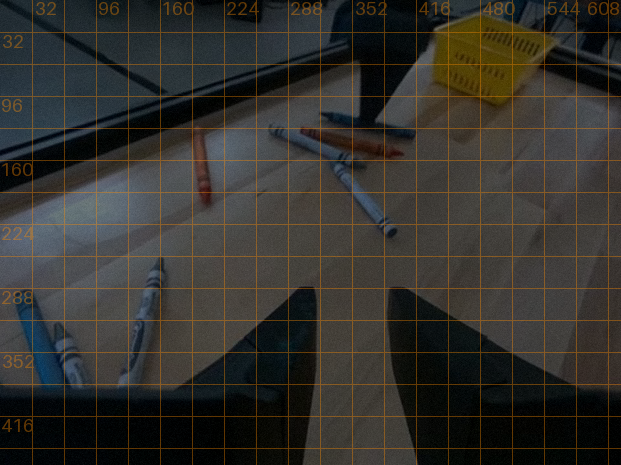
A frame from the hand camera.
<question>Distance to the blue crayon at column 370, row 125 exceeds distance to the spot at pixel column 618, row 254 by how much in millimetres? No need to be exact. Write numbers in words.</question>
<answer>Eighty-seven millimetres</answer>
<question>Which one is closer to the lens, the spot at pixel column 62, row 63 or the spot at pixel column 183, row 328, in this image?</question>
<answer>The spot at pixel column 183, row 328</answer>
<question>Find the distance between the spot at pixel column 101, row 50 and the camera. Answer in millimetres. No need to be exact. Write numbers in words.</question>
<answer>Two thousand five hundred seventeen millimetres</answer>
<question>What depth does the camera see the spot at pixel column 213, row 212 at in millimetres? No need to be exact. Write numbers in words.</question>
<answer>Two hundred seventy-five millimetres</answer>
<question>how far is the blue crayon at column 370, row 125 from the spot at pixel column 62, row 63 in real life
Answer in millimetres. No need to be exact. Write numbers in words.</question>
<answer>Two thousand five hundred eight millimetres</answer>
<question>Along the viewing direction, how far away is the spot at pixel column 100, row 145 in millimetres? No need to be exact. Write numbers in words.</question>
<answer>Three hundred six millimetres</answer>
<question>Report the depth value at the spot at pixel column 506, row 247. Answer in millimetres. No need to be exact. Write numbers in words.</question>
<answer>Two hundred eighty-nine millimetres</answer>
